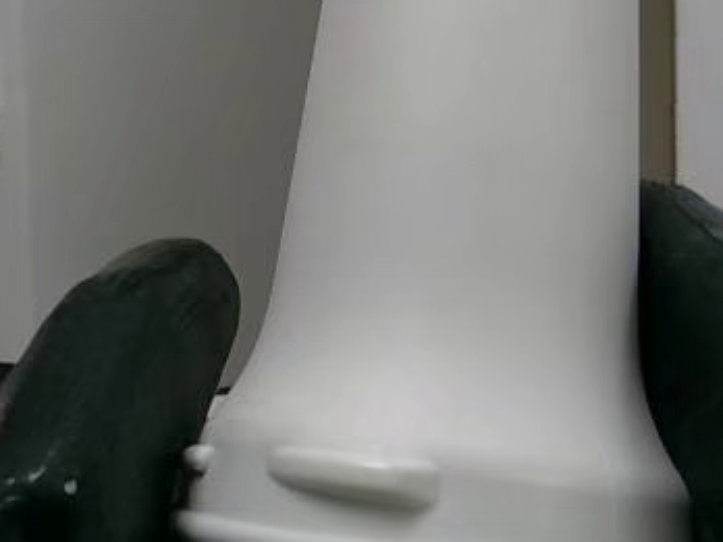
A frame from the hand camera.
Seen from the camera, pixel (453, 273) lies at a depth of 7.3cm.
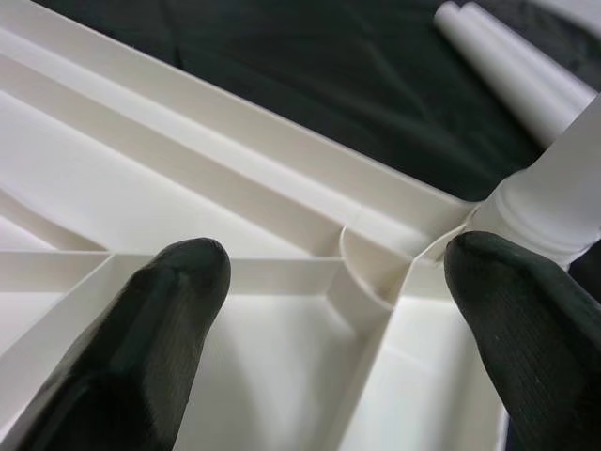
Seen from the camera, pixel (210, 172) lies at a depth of 22.3cm.
